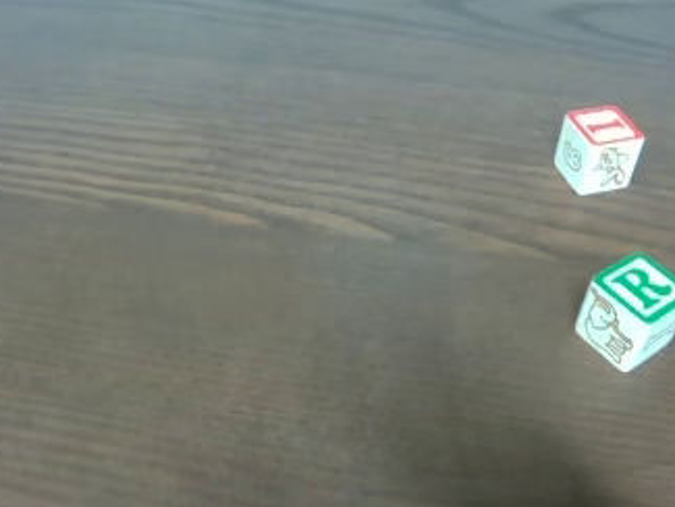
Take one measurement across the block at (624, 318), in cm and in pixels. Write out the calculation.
Actual span ≈ 4.2 cm
Endpoints: (596, 350), (668, 269)
Span in pixels = √((668 − 596)² + (350 − 269)²) = 108 px
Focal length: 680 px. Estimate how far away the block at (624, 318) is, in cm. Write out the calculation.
Depth = focal length × actual span ÷ span in pixels = 680 × 4.2 ÷ 108 = 26.4 cm
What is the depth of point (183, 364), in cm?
26.7
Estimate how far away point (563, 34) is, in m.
0.456
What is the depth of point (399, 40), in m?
0.439
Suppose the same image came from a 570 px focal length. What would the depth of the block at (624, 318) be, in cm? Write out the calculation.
Depth = focal length × actual span ÷ span in pixels = 570 × 4.2 ÷ 108 = 22.2 cm
